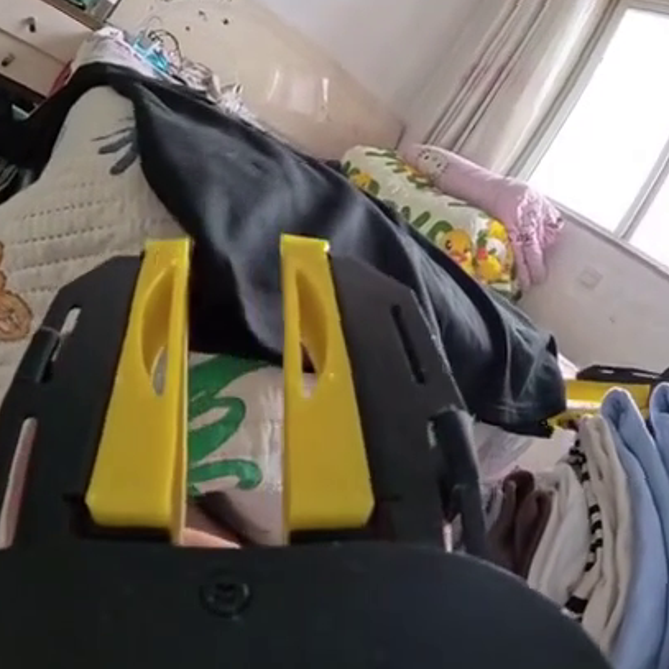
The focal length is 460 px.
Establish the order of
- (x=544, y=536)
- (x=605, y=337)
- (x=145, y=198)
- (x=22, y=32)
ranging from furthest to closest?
(x=605, y=337) > (x=22, y=32) > (x=544, y=536) > (x=145, y=198)

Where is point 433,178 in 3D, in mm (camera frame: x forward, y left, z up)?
(2616, -607, 895)

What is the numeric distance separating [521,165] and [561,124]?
44.8cm

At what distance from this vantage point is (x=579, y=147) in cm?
289.5

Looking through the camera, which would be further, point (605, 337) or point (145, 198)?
point (605, 337)

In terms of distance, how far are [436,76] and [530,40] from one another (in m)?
0.878

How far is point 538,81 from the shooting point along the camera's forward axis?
280.3 cm

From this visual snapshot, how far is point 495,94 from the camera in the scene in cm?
301.5

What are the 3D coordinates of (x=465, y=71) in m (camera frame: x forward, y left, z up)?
(3.205, -1.125, 1.994)

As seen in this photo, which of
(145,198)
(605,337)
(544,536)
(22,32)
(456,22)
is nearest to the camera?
(145,198)

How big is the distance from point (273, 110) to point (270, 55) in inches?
15.91

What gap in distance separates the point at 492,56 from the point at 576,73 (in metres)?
0.663

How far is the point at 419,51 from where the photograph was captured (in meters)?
3.340

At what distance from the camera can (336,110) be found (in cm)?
325.8

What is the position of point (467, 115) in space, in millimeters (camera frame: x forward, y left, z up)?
(3134, -1050, 1561)

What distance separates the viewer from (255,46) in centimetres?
267.2

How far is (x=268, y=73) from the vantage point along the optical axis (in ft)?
9.266

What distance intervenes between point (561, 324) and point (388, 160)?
1.392 metres

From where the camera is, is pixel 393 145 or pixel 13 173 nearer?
pixel 13 173

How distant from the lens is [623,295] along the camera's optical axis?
7.450 ft

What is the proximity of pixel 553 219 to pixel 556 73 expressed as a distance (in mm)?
1279

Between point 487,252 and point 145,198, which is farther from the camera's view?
point 487,252

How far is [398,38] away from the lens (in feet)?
10.462
